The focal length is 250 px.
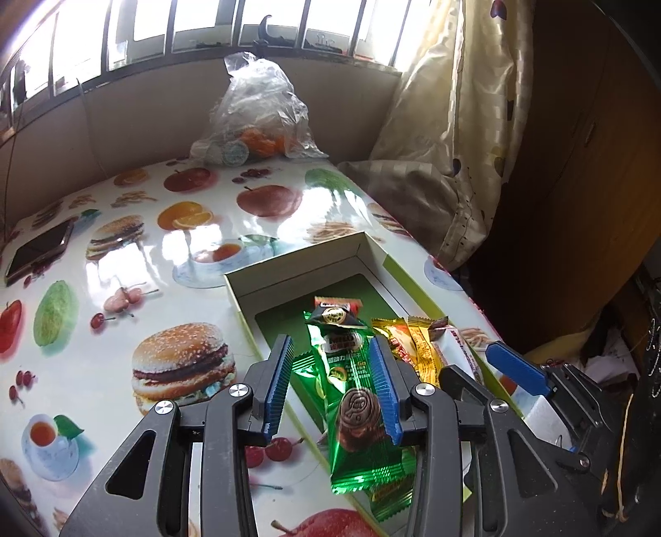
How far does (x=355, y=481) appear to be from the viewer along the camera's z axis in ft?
0.333

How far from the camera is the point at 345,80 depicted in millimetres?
483

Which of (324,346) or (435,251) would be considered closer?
(324,346)

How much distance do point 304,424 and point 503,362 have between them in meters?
0.149

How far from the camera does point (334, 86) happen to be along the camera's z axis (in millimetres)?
484

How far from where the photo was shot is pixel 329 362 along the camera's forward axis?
151mm

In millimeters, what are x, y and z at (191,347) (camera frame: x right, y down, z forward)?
(-113, 57, 183)

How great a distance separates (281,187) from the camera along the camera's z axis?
1.193ft

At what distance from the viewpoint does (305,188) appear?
36.9 centimetres

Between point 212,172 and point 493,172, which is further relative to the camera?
point 493,172

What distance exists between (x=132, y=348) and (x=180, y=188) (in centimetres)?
26.6

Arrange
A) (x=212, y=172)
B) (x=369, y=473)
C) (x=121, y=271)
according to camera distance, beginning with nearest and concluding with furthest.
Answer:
(x=369, y=473)
(x=121, y=271)
(x=212, y=172)

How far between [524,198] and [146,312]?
0.891 m

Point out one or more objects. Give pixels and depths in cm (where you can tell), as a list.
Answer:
- phone (39, 250)
- glossy table (124, 248): 23.4 cm
- clear plastic bag (258, 116)
- cream curtain (467, 136): 45.8 cm

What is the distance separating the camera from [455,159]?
1.572 ft

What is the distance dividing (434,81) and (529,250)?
0.604 metres

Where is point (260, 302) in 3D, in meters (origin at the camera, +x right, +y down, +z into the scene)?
(-0.060, 0.022, 0.221)

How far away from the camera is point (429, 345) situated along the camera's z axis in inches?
6.49
